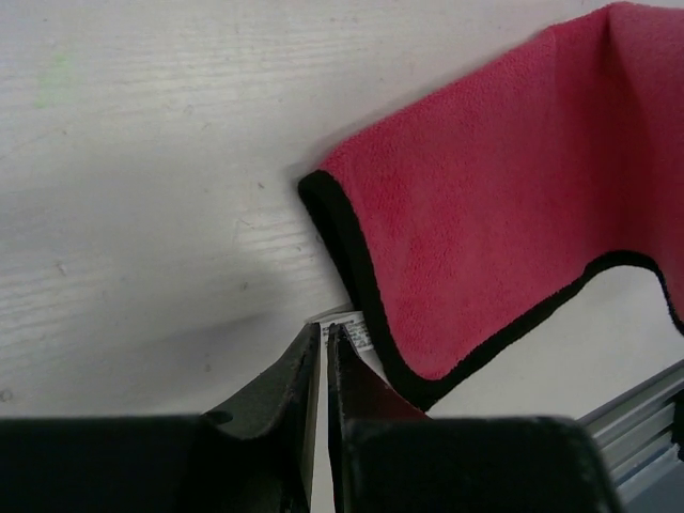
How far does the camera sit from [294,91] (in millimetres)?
158

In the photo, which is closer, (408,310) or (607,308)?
(408,310)

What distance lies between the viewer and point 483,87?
0.611 ft

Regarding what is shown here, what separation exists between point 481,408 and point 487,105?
0.559ft

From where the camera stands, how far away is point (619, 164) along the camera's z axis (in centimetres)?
22.4

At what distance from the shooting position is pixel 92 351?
0.147m

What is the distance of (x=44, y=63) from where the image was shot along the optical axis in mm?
124

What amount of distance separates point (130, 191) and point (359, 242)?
8.5 cm

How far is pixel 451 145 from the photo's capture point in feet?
0.611

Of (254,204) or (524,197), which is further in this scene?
(524,197)

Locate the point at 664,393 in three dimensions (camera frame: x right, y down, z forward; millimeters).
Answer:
(262, 111, 343)

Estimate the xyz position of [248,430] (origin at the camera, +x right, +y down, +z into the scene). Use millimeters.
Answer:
(-15, 26, 63)

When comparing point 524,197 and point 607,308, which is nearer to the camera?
point 524,197

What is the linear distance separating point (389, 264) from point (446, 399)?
3.90 inches

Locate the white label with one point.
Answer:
(352, 330)

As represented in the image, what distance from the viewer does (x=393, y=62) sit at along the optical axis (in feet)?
0.567

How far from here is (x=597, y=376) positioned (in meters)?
0.297

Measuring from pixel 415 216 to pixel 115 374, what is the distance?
0.134 metres
